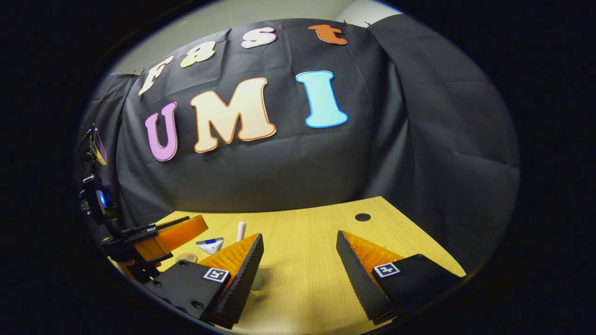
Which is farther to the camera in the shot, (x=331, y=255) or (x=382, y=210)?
(x=382, y=210)

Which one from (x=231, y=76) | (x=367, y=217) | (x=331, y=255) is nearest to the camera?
(x=331, y=255)

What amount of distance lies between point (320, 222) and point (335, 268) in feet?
0.695

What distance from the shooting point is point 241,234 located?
0.800 feet

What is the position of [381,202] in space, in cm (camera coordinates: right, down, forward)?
(30.7, 12.9, 48.6)

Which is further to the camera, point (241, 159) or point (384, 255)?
point (241, 159)

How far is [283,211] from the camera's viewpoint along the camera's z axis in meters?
0.574

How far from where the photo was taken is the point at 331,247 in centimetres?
32.0

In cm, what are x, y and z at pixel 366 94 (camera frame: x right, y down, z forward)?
(29.0, -37.2, 51.1)

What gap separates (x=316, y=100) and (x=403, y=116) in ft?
1.366

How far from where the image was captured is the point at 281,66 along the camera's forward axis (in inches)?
19.63

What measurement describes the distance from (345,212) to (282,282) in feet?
1.107

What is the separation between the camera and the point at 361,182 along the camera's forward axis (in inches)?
23.16

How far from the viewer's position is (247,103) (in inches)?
20.83

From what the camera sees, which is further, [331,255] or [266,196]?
[266,196]

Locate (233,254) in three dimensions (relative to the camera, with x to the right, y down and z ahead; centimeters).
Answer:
(-5.3, 7.7, 9.6)

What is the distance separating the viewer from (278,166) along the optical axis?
0.574m

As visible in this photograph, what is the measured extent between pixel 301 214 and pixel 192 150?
1.861 feet

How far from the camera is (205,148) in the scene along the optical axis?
0.550m

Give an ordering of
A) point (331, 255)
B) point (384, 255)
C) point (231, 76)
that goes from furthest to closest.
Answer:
point (231, 76)
point (331, 255)
point (384, 255)

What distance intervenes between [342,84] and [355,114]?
16.1cm

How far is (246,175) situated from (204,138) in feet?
0.877

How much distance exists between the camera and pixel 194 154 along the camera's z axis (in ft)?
1.807
